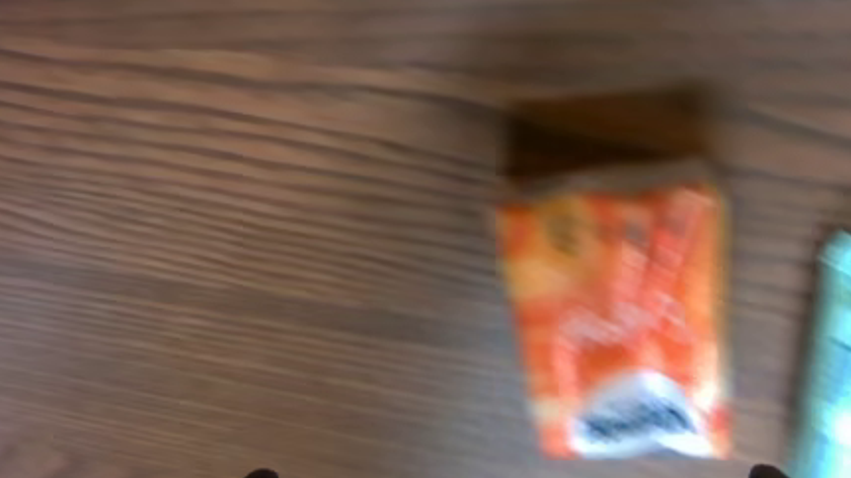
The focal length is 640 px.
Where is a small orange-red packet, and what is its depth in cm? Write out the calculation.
Position in the image: (611, 238)
Edges: (513, 311), (721, 307)
Apparent size = √((721 − 513)² + (311 − 307)²) = 208 px
Actual size ≈ 4.8 cm
Distance = focal length × actual size / apparent size = 640 × 4.8 / 208 = 14.8 cm
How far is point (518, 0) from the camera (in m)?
0.15
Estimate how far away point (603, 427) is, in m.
0.17
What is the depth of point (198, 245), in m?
0.20
